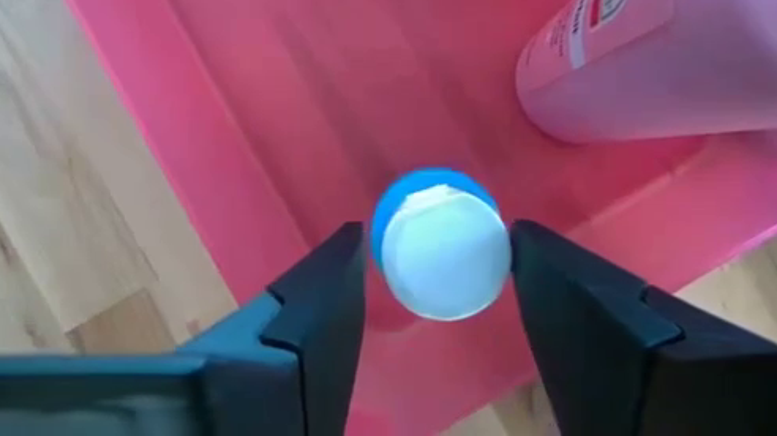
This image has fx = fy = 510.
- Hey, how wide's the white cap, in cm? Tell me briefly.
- Around 2.6 centimeters across.
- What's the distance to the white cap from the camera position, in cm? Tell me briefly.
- About 10.3 centimeters from the camera.
